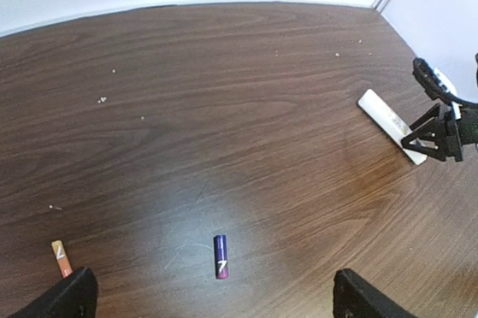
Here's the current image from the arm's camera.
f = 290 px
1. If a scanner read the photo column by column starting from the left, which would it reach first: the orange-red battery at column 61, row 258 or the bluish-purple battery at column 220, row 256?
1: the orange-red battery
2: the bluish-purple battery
1
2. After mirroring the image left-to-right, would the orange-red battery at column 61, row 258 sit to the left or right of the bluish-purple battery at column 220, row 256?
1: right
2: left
1
